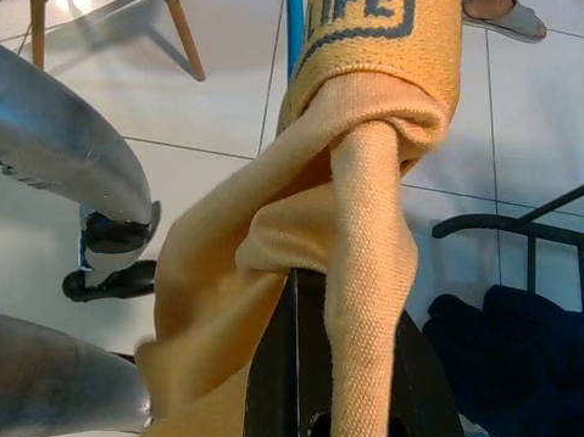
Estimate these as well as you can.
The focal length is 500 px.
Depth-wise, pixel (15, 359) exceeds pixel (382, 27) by 10.9 inches.
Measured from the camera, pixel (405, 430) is 2.5 inches away.
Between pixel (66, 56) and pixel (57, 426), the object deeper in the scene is pixel (66, 56).
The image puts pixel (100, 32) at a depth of 42.8 inches.
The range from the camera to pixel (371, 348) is 2.5 inches.
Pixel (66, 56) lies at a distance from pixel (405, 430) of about 46.5 inches.
